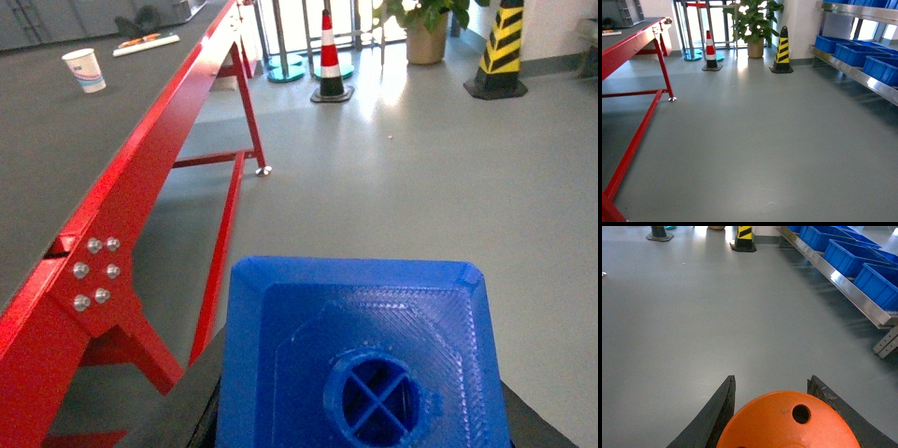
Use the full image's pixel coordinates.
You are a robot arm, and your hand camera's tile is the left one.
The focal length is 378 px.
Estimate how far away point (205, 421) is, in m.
0.064
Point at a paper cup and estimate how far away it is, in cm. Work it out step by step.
Location: (83, 69)
Edge pixels: (74, 75), (99, 66)
Span in the image = √((99 − 74)² + (75 − 66)²) = 27 px
Actual span ≈ 6.5 cm
Distance from the camera = focal length × actual span ÷ span in the image = 378 × 6.5 ÷ 27 = 91.0 cm
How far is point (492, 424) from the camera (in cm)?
6.1
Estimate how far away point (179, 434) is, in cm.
6.1
